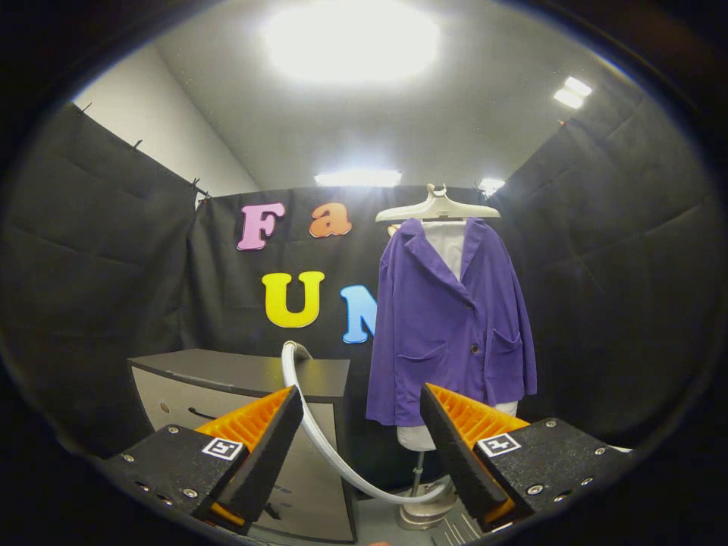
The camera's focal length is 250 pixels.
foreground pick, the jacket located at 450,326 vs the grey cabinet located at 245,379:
The grey cabinet.
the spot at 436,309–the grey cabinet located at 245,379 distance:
466 mm.
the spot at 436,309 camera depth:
584 mm.
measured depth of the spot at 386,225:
739 mm.
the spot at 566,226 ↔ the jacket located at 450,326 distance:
746 mm.
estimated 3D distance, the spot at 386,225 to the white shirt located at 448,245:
202 mm.
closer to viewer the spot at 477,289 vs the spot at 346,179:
The spot at 477,289.
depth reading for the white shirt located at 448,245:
647 mm.
